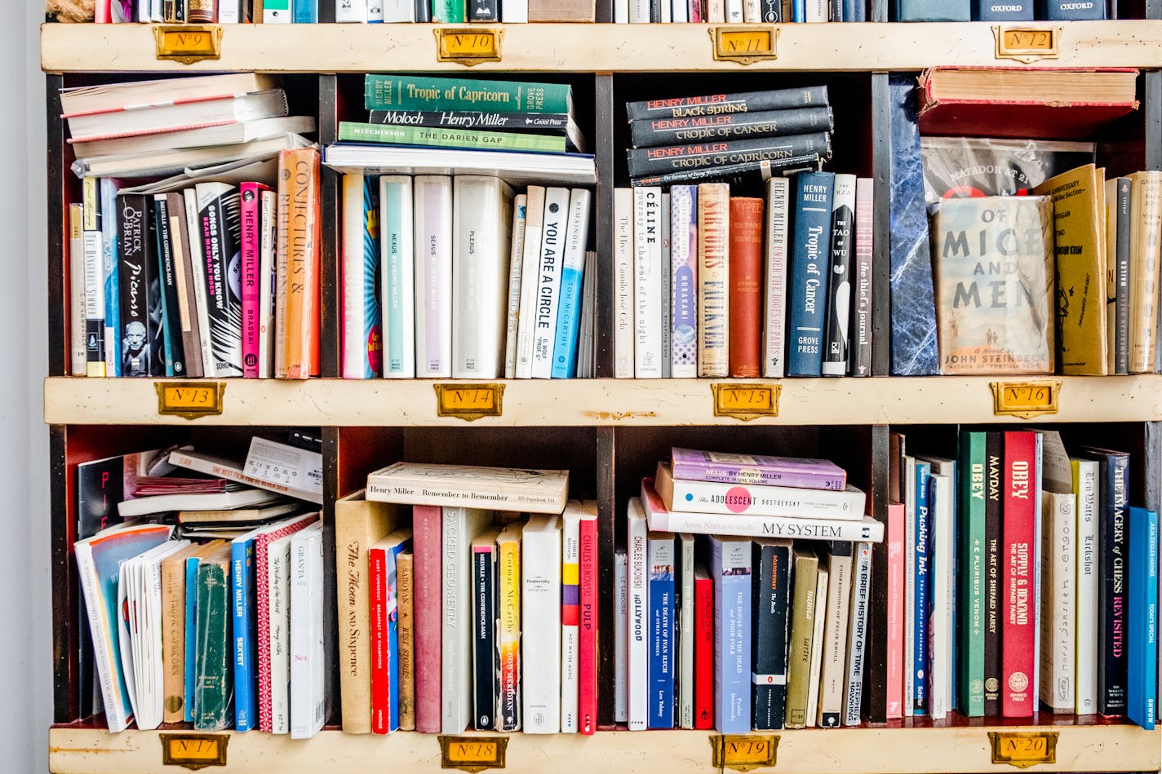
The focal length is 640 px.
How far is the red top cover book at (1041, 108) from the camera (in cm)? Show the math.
Edge pixels: (919, 102), (1138, 104)
Real span ≈ 33.2 cm
Span in pixels = √((1138 − 919)² + (104 − 102)²) = 219 px
Distance from the camera = focal length × real span / span in pixels = 640 × 33.2 / 219 = 97.0 cm
